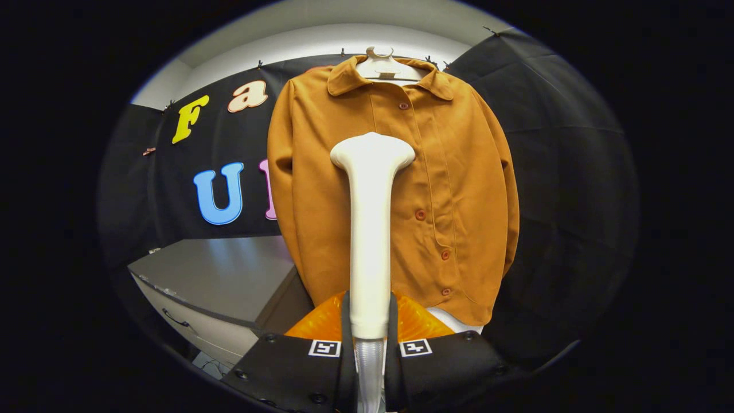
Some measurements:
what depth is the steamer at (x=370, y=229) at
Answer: 0.136 m
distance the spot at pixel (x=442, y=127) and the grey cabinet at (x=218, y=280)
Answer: 0.441 m
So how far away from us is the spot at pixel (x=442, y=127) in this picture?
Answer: 0.267 m
